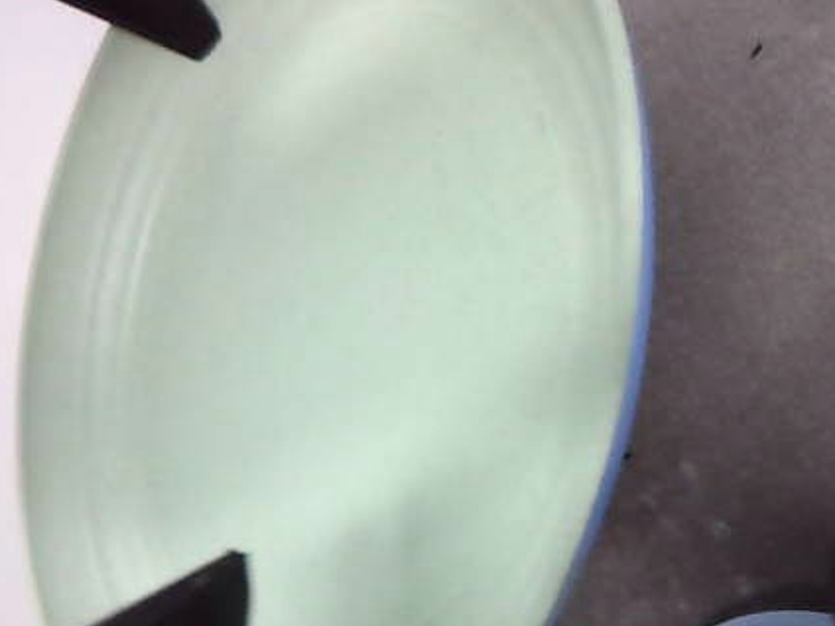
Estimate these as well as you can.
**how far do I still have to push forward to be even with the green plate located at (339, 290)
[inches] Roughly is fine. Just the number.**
3

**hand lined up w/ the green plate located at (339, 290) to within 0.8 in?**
no

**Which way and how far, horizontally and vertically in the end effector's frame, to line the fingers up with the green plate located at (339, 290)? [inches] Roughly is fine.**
left by 2, up by 1

